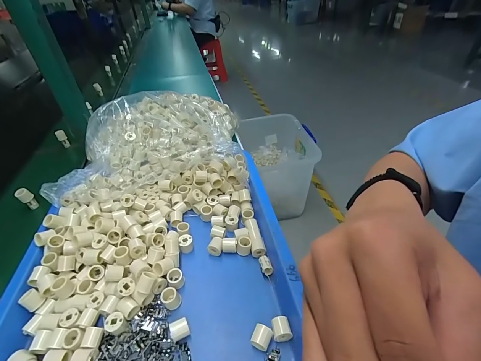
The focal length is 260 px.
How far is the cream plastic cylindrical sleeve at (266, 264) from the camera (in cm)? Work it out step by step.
Endpoints: (261, 256), (269, 276)
True size ≈ 2.9 cm
Size in the image = sqrt((269 - 261)^2 + (276 - 256)^2) = 22 px
Depth = focal length * true size / size in the image = 260 * 2.9 / 22 = 34.3 cm
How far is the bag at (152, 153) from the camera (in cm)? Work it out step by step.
Endpoints: (39, 190), (240, 152)
True size ≈ 41.8 cm
Size in the image = sqrt((240 - 39)^2 + (190 - 152)^2) = 205 px
Depth = focal length * true size / size in the image = 260 * 41.8 / 205 = 53.0 cm
